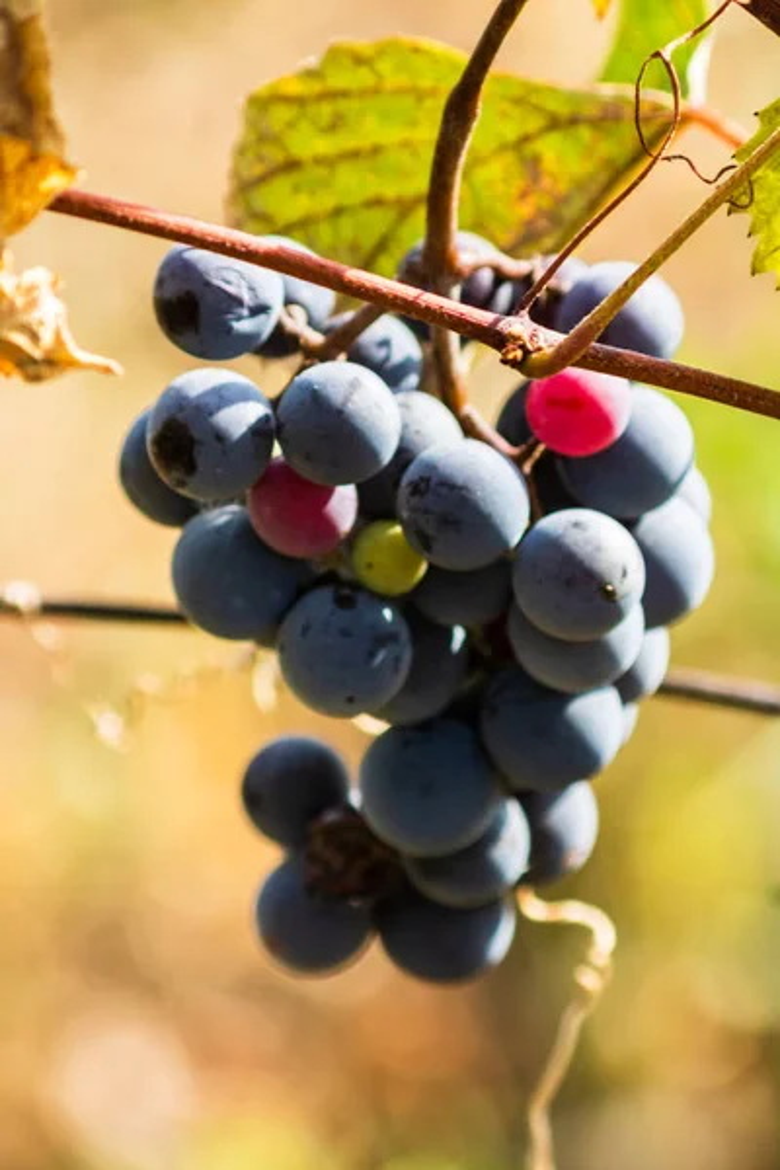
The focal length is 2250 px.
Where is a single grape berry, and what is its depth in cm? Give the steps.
Location: (548, 732)
Edge pixels: (480, 722), (621, 741)
Apparent span = √((621 - 480)² + (741 - 722)²) = 142 px
Real span ≈ 1.7 cm
Depth = focal length · real span / apparent span = 2250 · 1.7 / 142 = 26.9 cm
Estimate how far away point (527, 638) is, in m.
0.255
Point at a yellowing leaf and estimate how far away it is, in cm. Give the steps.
Location: (385, 141)
Edge pixels: (236, 156), (662, 137)
Apparent span = √((662 - 236)² + (156 - 137)²) = 426 px
Real span ≈ 5.5 cm
Depth = focal length · real span / apparent span = 2250 · 5.5 / 426 = 29.0 cm
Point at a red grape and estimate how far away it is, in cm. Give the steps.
Location: (301, 511)
Edge pixels: (248, 498), (351, 525)
Apparent span = √((351 - 248)² + (525 - 498)²) = 106 px
Real span ≈ 1.2 cm
Depth = focal length · real span / apparent span = 2250 · 1.2 / 106 = 25.5 cm
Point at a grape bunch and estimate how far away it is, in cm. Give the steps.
Location: (424, 591)
Edge pixels: (412, 252), (470, 977)
Apparent span = √((470 - 412)² + (977 - 252)²) = 727 px
Real span ≈ 8.3 cm
Depth = focal length · real span / apparent span = 2250 · 8.3 / 727 = 25.7 cm
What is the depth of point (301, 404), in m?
0.237
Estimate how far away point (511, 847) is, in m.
0.279
